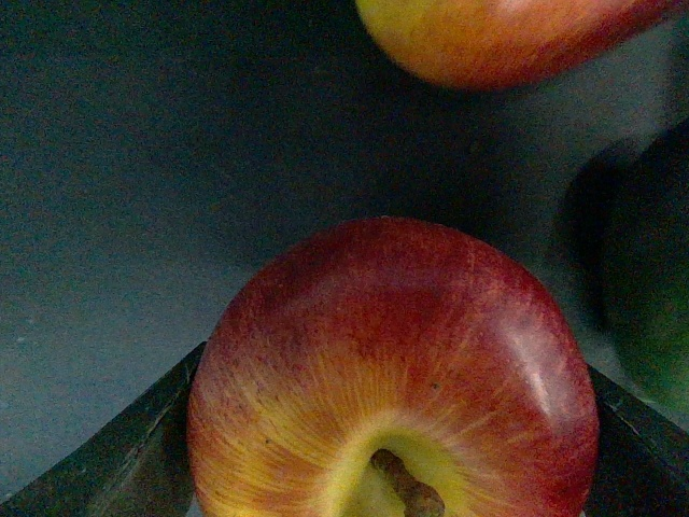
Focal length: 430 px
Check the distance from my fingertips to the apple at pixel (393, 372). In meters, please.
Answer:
0.037
